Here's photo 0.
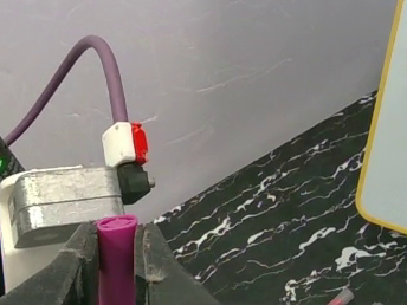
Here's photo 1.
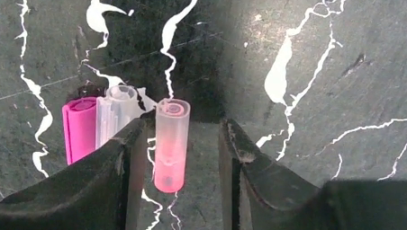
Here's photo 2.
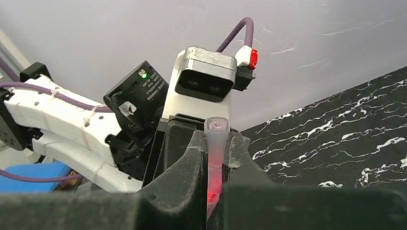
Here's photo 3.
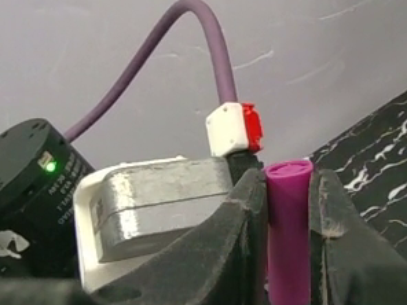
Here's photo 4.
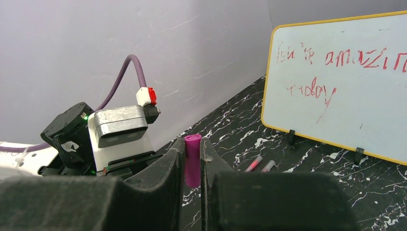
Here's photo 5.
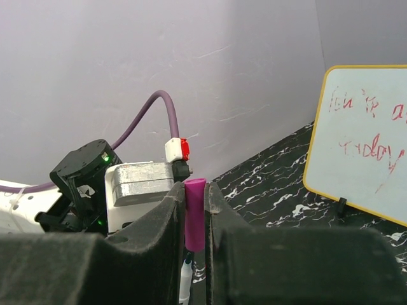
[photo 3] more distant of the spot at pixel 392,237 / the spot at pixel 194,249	The spot at pixel 392,237
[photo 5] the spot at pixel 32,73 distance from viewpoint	60 centimeters
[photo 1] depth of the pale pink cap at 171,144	15 centimeters
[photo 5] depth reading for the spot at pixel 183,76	71 centimeters
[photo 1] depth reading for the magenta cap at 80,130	14 centimeters
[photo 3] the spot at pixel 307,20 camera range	73 centimeters
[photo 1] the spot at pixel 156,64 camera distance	14 centimeters
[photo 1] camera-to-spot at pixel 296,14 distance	13 centimeters
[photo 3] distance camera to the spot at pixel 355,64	78 centimeters
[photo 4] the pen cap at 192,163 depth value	15 centimeters
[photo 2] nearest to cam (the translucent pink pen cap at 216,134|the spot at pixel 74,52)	The translucent pink pen cap at 216,134
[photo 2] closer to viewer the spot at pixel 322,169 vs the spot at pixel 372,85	The spot at pixel 322,169
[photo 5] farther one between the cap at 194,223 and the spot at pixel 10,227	The spot at pixel 10,227
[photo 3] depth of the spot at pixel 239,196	12 centimeters
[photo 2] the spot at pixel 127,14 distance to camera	67 centimeters
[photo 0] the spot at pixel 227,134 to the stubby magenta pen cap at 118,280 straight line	72 centimeters
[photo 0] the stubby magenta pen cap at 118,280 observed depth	13 centimeters
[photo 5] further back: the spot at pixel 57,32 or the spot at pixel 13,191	The spot at pixel 57,32
